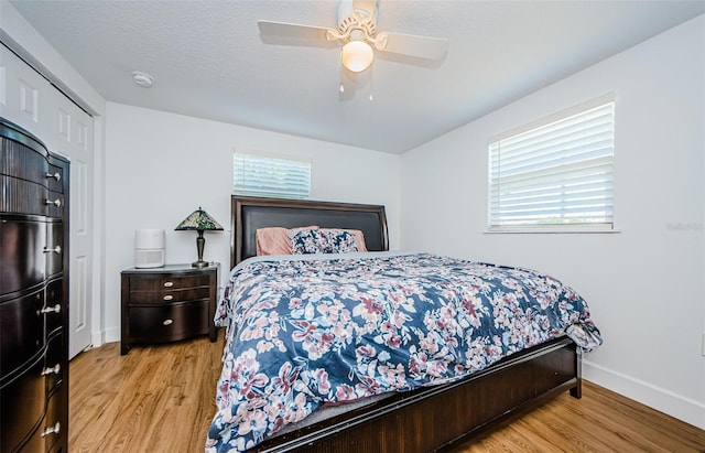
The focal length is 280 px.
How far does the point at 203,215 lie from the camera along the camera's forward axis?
2.89m

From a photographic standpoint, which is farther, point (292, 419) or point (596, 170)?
point (596, 170)

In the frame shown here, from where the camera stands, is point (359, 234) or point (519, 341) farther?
point (359, 234)

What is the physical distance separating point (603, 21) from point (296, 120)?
2580 mm

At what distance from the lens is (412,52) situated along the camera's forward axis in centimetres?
168

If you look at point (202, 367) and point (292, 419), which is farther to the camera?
point (202, 367)

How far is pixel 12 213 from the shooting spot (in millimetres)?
828

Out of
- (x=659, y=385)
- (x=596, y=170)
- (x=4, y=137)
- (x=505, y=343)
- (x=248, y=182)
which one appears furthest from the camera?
(x=248, y=182)

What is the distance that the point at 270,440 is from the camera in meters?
0.94

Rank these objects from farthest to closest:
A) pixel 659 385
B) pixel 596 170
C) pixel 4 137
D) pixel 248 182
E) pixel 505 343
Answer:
pixel 248 182 > pixel 596 170 > pixel 659 385 > pixel 505 343 > pixel 4 137

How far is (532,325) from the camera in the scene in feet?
5.31

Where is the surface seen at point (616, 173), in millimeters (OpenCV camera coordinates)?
(1878, -376, 1999)

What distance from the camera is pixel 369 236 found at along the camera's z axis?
3.86 meters

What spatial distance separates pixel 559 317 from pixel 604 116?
5.09ft

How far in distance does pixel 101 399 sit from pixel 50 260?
137 cm

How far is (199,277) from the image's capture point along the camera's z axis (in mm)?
2689

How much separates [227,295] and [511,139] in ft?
9.75

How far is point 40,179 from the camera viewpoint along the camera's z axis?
0.97 metres

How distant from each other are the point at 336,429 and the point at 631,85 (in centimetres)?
278

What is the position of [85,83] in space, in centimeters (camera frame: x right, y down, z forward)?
(-226, -121, 237)

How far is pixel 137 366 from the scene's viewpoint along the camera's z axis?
2.24 meters

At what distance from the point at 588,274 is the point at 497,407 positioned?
1.35m

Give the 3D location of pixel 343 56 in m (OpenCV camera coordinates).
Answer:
(-0.05, -0.96, 1.58)
